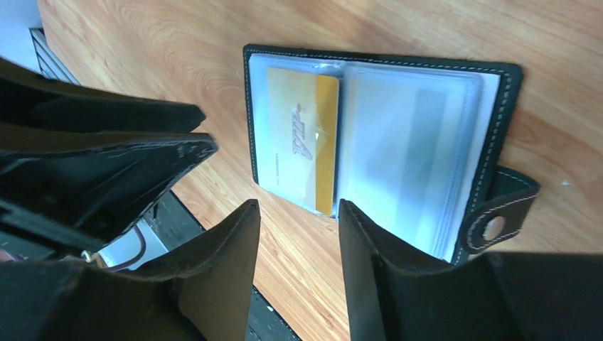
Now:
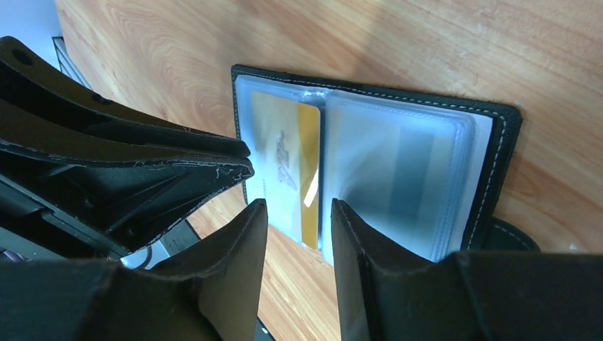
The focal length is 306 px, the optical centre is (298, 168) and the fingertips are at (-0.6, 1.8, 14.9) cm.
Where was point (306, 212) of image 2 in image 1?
[321, 180]
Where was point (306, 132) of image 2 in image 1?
[323, 102]
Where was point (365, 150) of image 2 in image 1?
[381, 114]
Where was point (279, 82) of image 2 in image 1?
[296, 57]
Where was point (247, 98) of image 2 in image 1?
[261, 76]
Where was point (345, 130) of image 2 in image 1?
[363, 97]
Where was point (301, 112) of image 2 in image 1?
[318, 84]
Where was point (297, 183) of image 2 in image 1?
[312, 153]
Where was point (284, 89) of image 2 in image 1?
[300, 63]
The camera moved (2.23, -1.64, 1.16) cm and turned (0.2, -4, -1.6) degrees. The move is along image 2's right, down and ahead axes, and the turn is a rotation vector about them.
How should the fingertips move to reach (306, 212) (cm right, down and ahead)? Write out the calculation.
Same point in image 1: (321, 180)
Lens distortion: small
With the camera's turn undone = (321, 180) rotated by (-0.2, 4, 1.6) degrees = (342, 182)
Parallax in x = 342 − 306 = 36 px
Pixels from centre = 342 − 298 = 44 px
Depth = (focal length × move right − pixels from centre × move ahead) / parallax = (306 × 2.23 − 44 × 1.16) / 36 = (682.38 − 51.04) / 36 = 631.34 / 36 = 17.5 cm
Right of the camera = (x − centre x) × depth / focal length = (306 − 298) × 17.5 / 306 = 0.5 cm
Down from the camera = (y − centre y) × depth / focal length = (212 − 168) × 17.5 / 306 = 2.5 cm
From the fingertips = (right, down, depth) − fingertips = (0.5, 2.5, 17.5) − (-0.6, 1.8, 14.9) = (1.1, 0.7, 2.6) cm
If I closed now, would that point be between the fingertips? no
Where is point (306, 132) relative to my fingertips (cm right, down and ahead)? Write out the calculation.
Same point in image 1: (323, 102)
Lens distortion: small
With the camera's turn undone = (323, 102) rotated by (-0.2, 4, 1.6) degrees = (346, 104)
Parallax in x = 346 − 306 = 40 px
Pixels from centre = 346 − 298 = 48 px
Depth = (focal length × move right − pixels from centre × move ahead) / parallax = (306 × 2.23 − 48 × 1.16) / 40 = (682.38 − 55.68) / 40 = 626.7 / 40 = 15.7 cm
Right of the camera = (x − centre x) × depth / focal length = (306 − 298) × 15.7 / 306 = 0.4 cm
Down from the camera = (y − centre y) × depth / focal length = (132 − 168) × 15.7 / 306 = -1.8 cm
From the fingertips = (right, down, depth) − fingertips = (0.4, -1.8, 15.7) − (-0.6, 1.8, 14.9) = (1.0, -3.6, 0.8) cm
If I closed now, would that point be between the fingertips? no
